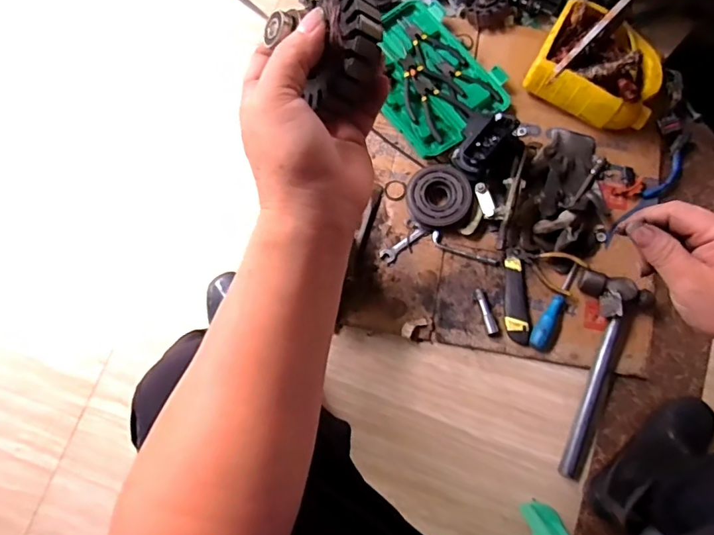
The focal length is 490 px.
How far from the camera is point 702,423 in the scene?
76.8 cm

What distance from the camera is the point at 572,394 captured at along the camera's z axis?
803 mm

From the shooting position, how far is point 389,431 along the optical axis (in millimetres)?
831

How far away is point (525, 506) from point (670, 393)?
31.9 cm

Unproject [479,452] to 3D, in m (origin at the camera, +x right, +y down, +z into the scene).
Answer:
(0.206, 0.306, 0.814)

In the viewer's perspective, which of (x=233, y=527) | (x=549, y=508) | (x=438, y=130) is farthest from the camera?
(x=438, y=130)

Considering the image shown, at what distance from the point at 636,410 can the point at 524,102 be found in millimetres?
586

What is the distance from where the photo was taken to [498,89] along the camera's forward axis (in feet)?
2.903

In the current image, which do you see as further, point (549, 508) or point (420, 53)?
point (420, 53)

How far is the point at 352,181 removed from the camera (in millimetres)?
289

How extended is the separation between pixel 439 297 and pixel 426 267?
0.058 meters

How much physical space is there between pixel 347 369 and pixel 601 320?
0.442m

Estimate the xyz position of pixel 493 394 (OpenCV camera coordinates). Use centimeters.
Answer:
(23.3, 21.5, 82.7)

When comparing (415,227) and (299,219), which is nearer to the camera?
(299,219)

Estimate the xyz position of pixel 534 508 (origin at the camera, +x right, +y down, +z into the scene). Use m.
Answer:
(0.281, 0.379, 0.769)

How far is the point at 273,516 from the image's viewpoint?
0.286m

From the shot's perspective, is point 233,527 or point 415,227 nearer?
point 233,527

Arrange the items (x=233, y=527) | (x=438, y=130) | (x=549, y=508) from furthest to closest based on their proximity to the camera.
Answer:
1. (x=438, y=130)
2. (x=549, y=508)
3. (x=233, y=527)

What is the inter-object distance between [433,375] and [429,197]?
12.09 inches

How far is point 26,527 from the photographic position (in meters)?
0.820

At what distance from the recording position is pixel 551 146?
860 mm

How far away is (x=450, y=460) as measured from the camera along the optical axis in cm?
81.1

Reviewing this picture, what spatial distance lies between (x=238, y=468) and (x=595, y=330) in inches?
28.67
